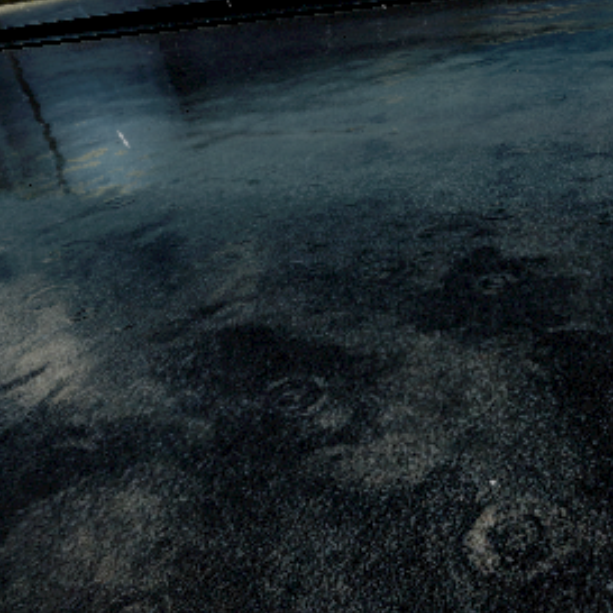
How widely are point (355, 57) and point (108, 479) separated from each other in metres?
6.26

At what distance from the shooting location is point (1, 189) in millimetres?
5913

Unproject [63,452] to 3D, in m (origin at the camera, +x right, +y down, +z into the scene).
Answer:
(-0.79, 0.51, 2.48)

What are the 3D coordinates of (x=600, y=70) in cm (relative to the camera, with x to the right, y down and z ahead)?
(212, -162, 536)

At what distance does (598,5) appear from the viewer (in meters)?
7.55

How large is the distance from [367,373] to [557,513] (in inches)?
37.1

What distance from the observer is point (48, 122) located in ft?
26.1

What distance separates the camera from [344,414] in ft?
7.49

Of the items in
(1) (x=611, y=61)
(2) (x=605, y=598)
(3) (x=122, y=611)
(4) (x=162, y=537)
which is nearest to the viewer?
(2) (x=605, y=598)

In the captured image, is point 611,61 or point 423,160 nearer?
point 423,160

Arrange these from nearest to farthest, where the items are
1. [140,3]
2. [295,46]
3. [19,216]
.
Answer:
[19,216] → [295,46] → [140,3]

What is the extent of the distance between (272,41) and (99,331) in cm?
719

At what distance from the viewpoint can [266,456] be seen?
7.15 feet

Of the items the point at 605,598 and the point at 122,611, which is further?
the point at 122,611

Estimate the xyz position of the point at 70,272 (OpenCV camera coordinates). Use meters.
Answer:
(-1.18, -0.12, 4.02)

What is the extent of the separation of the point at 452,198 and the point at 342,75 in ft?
11.9

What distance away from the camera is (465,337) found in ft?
8.29

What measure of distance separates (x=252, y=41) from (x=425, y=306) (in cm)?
796

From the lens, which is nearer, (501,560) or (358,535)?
(501,560)

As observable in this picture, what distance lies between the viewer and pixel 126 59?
1088cm

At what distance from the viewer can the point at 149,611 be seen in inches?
67.6

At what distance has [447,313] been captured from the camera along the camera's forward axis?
272 centimetres

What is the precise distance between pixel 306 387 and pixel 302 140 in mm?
3201
